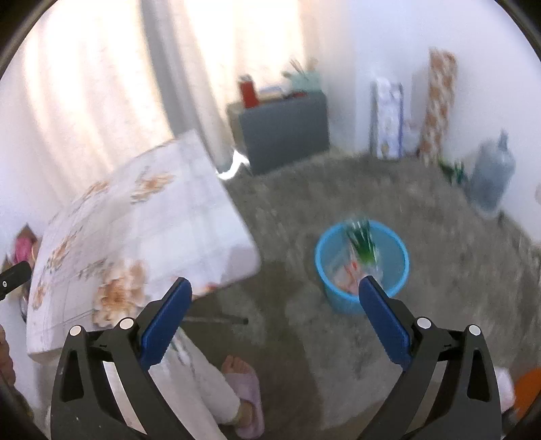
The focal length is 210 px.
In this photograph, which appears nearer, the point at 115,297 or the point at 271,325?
the point at 115,297

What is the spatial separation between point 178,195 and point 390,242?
1.882 ft

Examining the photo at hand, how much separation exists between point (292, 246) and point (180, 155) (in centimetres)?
52.9

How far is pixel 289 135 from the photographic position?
113.8 centimetres

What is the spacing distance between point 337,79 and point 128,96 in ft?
3.976

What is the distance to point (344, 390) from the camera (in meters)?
0.441

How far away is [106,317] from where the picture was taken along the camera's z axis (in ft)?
0.651

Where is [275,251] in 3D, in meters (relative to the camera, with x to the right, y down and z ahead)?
(-0.002, 0.110, 0.825)

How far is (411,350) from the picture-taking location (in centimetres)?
5.5

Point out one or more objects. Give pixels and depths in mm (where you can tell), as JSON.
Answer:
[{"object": "red flask", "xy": [249, 93], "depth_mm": 941}, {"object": "dark grey cabinet", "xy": [287, 132], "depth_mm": 1124}, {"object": "blue plastic bin", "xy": [362, 267], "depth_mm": 552}, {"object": "large water jug", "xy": [494, 176]}]

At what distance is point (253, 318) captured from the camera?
0.642 meters

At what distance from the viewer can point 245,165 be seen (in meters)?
1.305

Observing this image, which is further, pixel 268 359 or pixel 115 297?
pixel 268 359

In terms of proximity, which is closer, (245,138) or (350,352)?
(350,352)

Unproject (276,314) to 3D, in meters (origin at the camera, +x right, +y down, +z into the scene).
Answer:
(0.003, 0.294, 0.643)

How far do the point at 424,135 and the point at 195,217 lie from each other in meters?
1.441

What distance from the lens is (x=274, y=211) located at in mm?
987

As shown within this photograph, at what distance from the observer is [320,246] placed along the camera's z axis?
54.6cm
